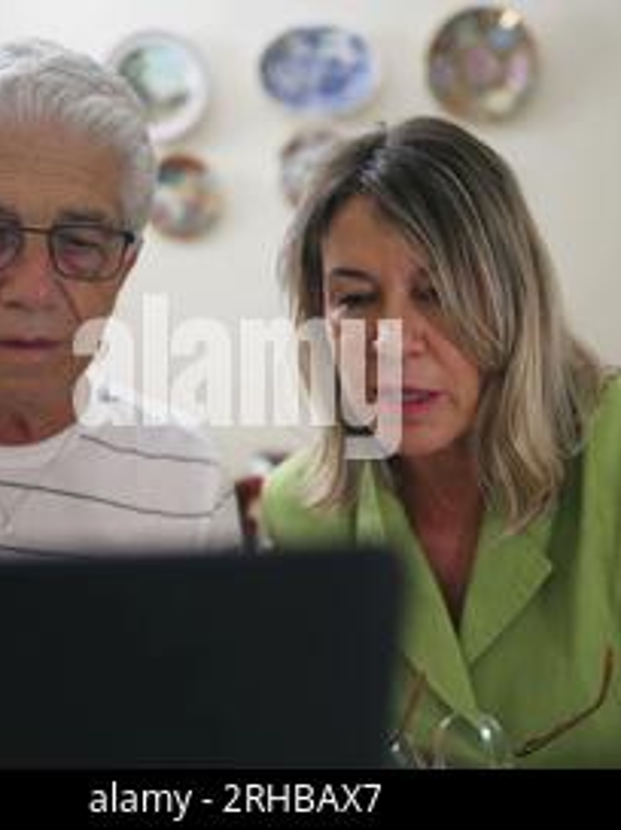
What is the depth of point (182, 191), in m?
1.718
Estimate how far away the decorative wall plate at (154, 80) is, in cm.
173.1
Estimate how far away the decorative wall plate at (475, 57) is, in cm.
160.4
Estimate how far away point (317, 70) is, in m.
1.723
